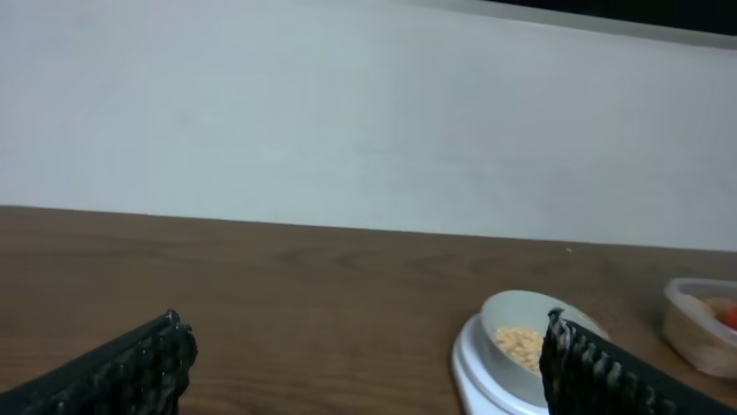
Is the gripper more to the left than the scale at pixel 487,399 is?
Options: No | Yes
Yes

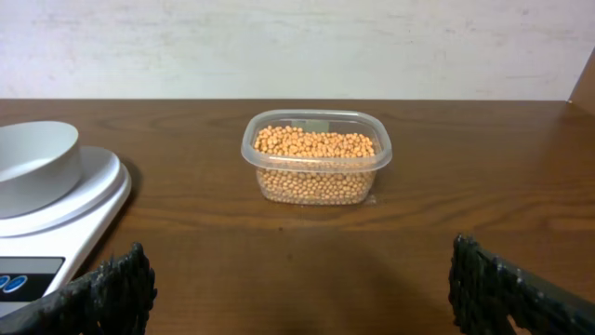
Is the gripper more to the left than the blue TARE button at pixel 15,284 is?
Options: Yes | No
No

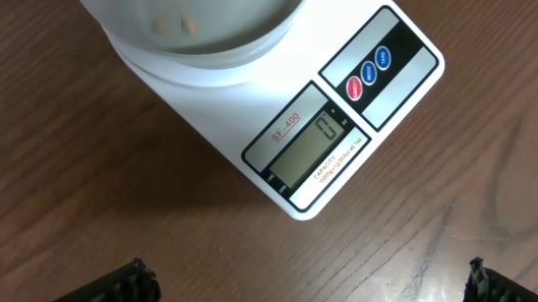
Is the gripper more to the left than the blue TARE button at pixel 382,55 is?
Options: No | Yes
Yes

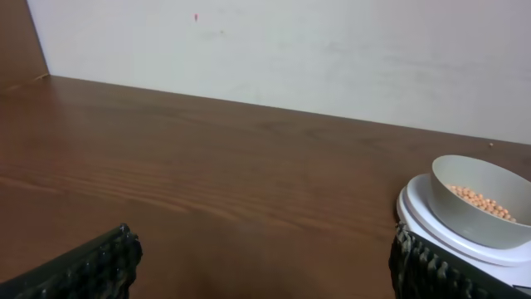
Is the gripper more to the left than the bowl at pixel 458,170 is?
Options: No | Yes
Yes

